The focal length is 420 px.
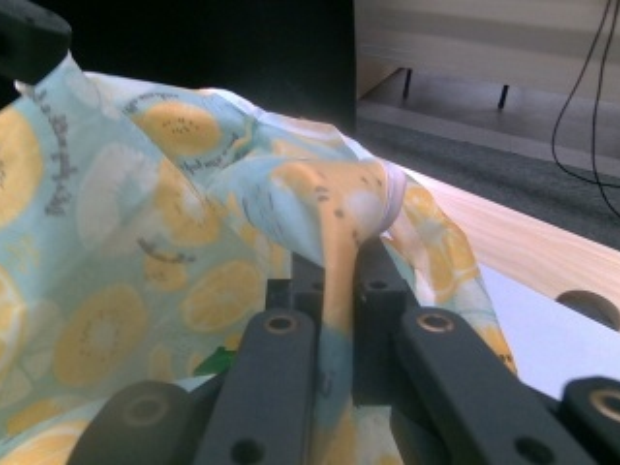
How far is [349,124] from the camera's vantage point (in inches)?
59.35

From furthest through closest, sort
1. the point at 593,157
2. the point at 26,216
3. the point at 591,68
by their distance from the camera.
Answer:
1. the point at 593,157
2. the point at 591,68
3. the point at 26,216

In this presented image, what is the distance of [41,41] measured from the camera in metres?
0.139

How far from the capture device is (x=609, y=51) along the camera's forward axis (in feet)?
3.877

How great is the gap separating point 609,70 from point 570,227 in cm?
45.1

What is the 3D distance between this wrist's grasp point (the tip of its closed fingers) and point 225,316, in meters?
0.069

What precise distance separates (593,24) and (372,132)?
2.690 ft

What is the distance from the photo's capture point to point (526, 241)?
0.431 meters

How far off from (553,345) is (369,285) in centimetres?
30.7

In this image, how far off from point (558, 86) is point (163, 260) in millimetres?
1487

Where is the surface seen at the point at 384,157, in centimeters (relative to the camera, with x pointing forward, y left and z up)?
(166.1, -29.0, 29.2)

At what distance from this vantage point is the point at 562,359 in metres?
0.314

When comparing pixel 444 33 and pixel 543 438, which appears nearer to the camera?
pixel 543 438

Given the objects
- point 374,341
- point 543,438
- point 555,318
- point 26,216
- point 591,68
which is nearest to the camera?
point 543,438

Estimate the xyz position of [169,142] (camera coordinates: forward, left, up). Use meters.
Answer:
(0.174, 0.059, 0.038)

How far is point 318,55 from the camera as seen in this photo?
1.229 m

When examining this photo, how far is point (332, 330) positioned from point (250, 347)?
0.024 meters

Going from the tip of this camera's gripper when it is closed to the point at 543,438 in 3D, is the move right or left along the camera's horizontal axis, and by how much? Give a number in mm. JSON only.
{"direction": "right", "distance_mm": 22}

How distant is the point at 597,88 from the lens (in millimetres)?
1255

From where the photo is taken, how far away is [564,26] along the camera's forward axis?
1210 millimetres

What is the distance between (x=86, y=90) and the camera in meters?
0.151

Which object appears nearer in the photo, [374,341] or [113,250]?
[374,341]

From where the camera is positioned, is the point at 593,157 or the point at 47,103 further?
the point at 593,157

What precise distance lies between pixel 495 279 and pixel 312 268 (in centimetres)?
32.4

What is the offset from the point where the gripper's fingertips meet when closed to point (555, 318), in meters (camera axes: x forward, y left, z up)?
(0.225, -0.188, -0.061)

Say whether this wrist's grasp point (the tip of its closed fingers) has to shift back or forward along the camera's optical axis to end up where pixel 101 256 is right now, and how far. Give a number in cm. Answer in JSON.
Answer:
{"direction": "forward", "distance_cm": 3.9}

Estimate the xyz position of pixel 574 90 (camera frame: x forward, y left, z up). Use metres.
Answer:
(1.294, -0.798, 0.431)
